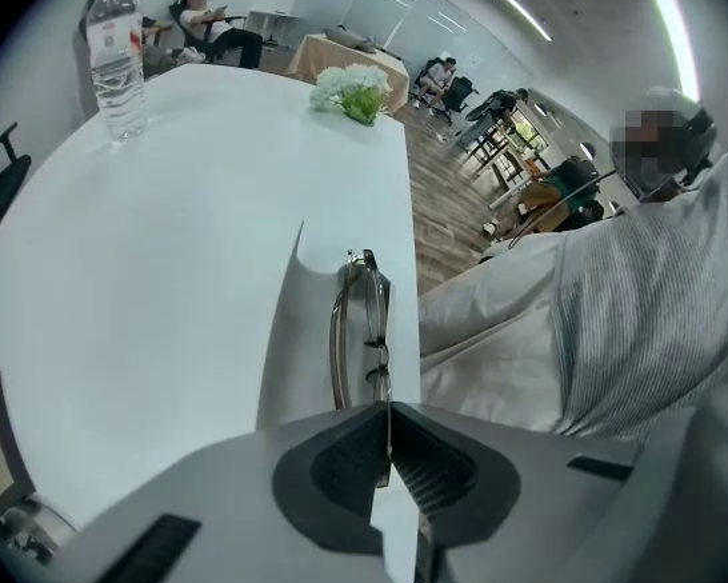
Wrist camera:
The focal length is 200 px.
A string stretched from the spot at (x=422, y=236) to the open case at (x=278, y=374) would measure 149.0 centimeters.
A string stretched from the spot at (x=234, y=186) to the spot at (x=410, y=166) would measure 209.7 centimeters.
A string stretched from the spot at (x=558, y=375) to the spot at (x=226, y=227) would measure 44.0 centimeters.
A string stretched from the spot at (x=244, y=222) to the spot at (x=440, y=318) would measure 43.3 centimeters.
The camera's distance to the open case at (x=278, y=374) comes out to 14.0 centimeters.
